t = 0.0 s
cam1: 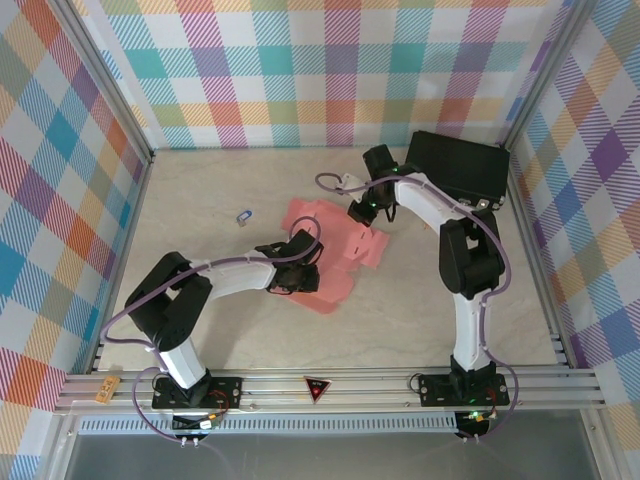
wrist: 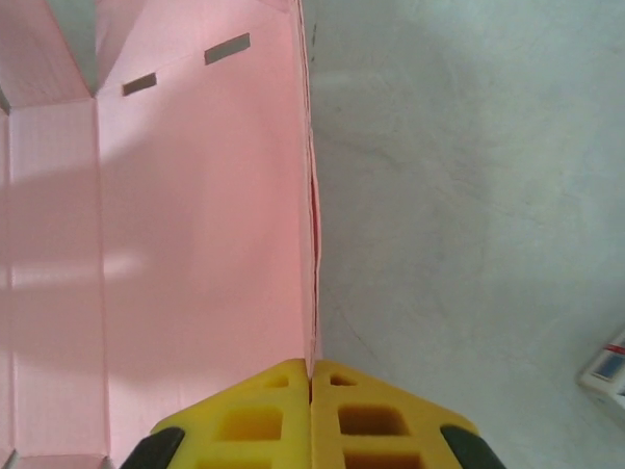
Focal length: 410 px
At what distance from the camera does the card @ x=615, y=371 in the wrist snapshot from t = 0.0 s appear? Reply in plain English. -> That's 154 millimeters.
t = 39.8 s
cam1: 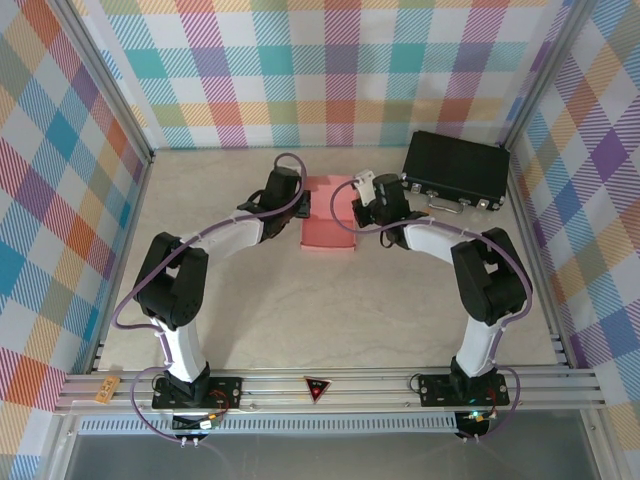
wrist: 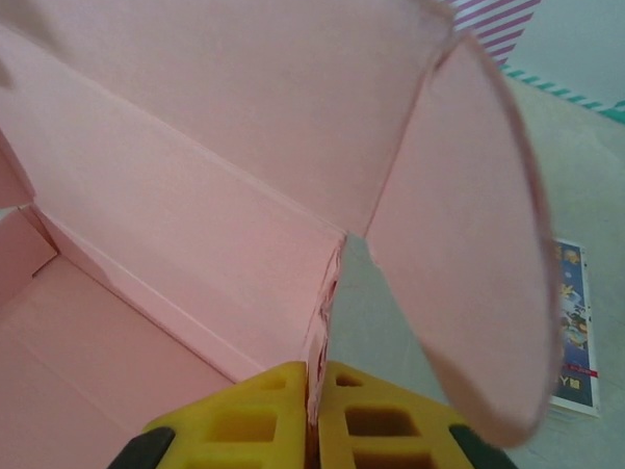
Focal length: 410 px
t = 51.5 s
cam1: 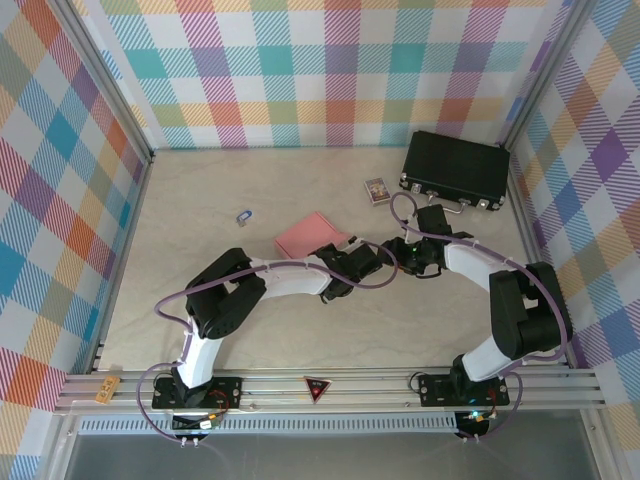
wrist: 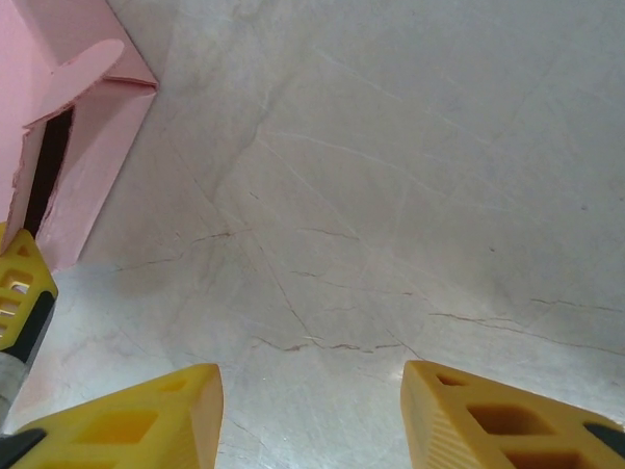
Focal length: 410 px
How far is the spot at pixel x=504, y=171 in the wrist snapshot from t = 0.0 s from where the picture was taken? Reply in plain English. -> Its depth is about 172 millimeters.
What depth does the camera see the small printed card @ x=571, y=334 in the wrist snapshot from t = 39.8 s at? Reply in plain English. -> The camera is 194 millimeters from the small printed card @ x=571, y=334 in the wrist snapshot from t = 39.8 s.
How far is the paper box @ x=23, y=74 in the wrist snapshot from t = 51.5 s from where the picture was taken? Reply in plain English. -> The camera is 165 millimeters from the paper box @ x=23, y=74 in the wrist snapshot from t = 51.5 s.
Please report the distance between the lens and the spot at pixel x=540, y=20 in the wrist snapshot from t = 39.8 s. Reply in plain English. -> Around 293 millimeters.
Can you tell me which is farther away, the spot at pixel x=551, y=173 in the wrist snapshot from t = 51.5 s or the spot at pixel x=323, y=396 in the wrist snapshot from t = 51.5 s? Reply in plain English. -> I'd go with the spot at pixel x=323, y=396 in the wrist snapshot from t = 51.5 s.
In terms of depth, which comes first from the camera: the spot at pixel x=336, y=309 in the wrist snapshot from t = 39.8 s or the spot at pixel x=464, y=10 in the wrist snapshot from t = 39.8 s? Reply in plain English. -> The nearer one is the spot at pixel x=336, y=309 in the wrist snapshot from t = 39.8 s.
